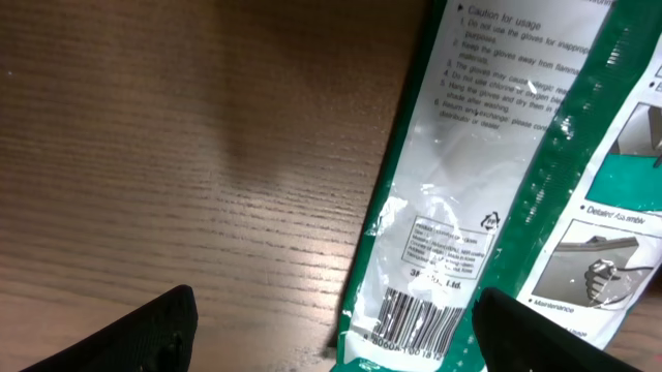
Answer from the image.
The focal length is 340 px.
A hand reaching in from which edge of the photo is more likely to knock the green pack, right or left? right
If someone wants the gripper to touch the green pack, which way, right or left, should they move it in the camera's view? right
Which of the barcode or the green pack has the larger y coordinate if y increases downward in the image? the barcode
